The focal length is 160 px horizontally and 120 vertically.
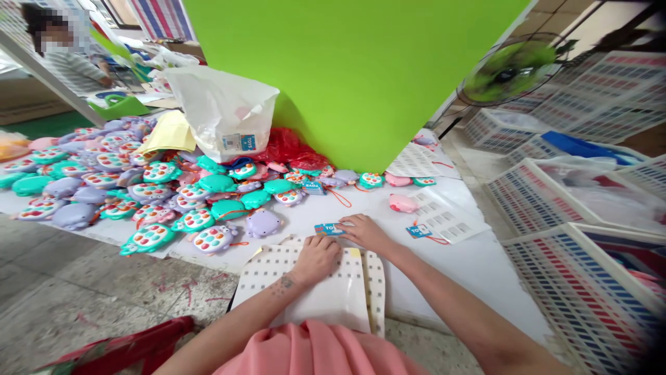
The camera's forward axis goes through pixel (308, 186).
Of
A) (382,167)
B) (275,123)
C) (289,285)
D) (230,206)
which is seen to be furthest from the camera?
(382,167)

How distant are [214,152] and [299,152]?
0.25 m

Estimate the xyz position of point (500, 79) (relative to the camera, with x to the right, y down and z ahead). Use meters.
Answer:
(1.257, -0.933, 1.062)

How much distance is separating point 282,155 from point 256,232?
0.32 metres

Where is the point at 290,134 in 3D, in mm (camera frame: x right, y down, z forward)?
(-59, -212, 496)

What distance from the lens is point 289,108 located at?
0.47 meters

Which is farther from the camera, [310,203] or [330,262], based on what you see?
[310,203]

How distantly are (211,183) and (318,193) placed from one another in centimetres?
30.0

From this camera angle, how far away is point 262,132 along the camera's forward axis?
0.48m

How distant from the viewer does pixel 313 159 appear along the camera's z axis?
543 millimetres

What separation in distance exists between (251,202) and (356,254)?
31.7 centimetres

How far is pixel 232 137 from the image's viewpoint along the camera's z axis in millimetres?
430

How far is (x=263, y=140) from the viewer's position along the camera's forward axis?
1.646 ft

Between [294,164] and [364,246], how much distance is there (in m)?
0.37

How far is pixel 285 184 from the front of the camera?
1.572 feet

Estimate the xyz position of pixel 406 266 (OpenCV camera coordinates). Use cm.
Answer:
(18.6, 20.5, 31.0)

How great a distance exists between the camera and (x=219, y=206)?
1.452 feet

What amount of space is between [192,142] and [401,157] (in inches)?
29.10

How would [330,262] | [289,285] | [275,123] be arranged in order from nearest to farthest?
1. [289,285]
2. [330,262]
3. [275,123]

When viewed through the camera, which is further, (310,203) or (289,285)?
(310,203)

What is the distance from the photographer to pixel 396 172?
58.2 cm

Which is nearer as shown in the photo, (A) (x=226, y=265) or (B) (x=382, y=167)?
(A) (x=226, y=265)

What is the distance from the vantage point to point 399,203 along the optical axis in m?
0.48
